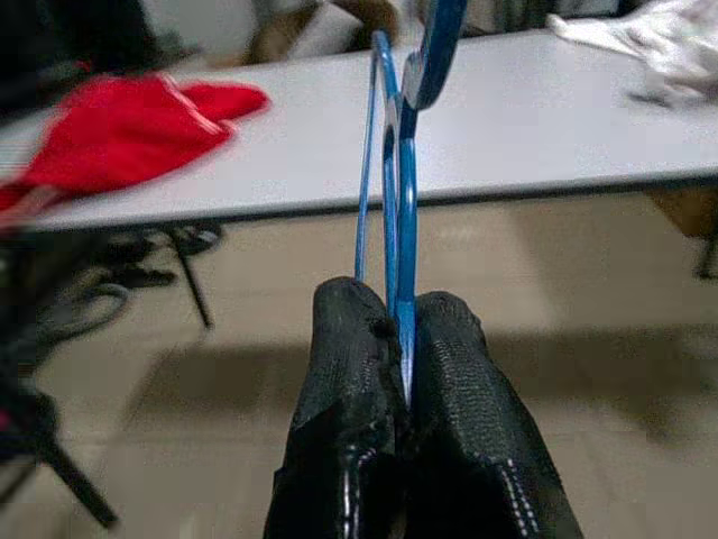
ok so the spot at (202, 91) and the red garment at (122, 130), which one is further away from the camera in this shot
The spot at (202, 91)
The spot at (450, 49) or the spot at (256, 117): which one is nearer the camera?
The spot at (450, 49)
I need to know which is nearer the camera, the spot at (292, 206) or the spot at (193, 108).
The spot at (292, 206)
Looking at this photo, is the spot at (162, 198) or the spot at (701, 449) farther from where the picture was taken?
The spot at (701, 449)
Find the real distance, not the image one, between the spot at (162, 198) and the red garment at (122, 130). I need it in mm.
118 mm
